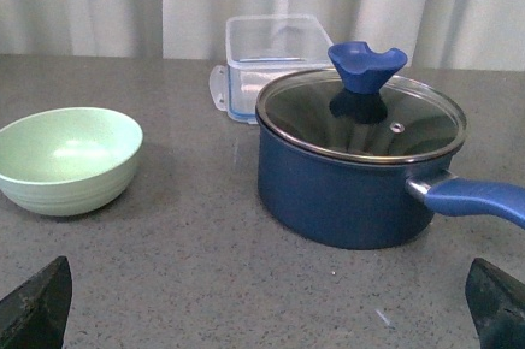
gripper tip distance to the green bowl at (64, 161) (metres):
0.41
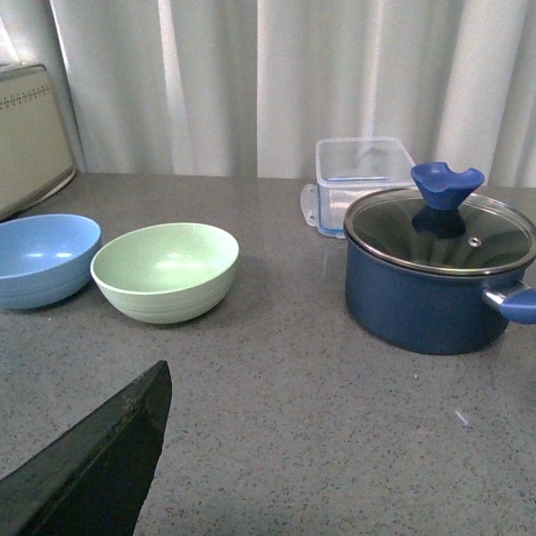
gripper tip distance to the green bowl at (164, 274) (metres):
0.41
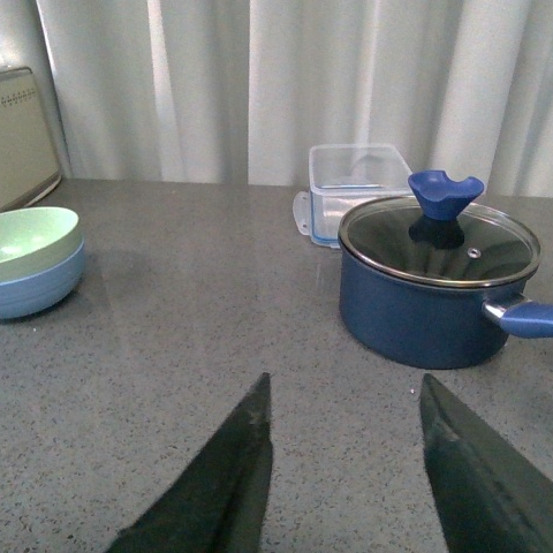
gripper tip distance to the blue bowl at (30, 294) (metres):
0.39
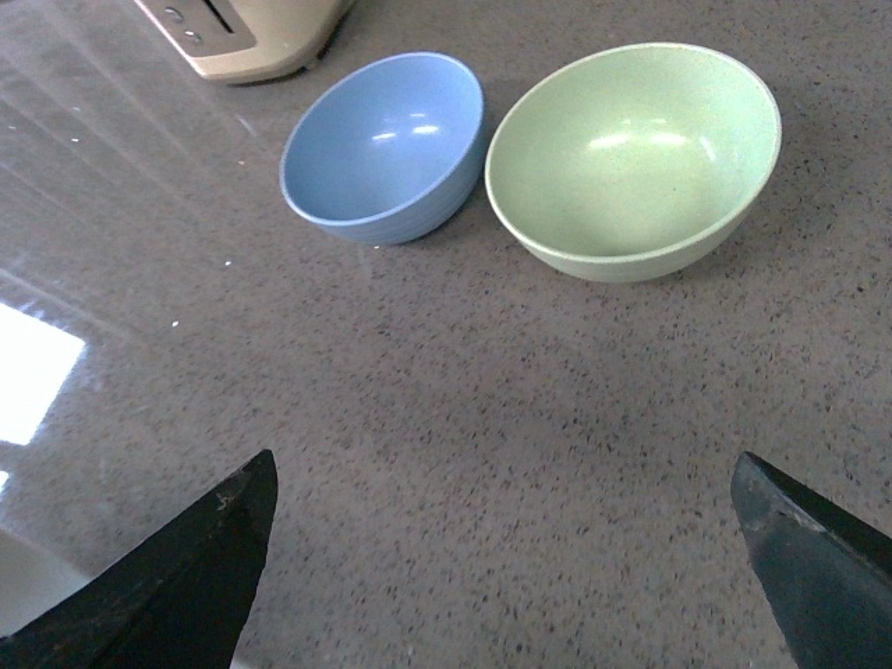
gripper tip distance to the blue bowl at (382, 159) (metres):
0.32
